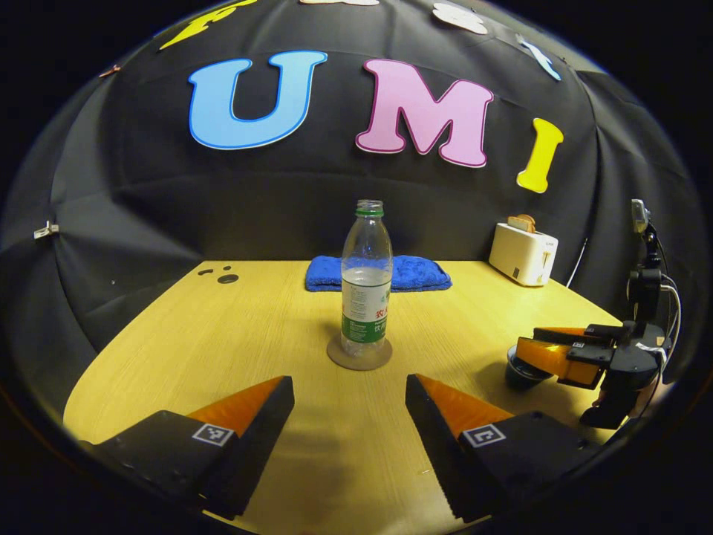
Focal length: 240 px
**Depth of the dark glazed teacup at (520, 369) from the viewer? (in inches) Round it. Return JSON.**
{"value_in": 8}

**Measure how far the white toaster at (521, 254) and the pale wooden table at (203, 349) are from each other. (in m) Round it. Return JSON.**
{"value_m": 0.78}

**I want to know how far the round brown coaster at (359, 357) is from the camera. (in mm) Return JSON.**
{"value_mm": 307}

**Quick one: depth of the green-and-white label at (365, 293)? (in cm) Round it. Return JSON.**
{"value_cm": 26}

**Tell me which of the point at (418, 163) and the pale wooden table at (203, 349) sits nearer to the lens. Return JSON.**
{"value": "pale wooden table at (203, 349)"}

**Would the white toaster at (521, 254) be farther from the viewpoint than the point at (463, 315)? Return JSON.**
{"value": true}

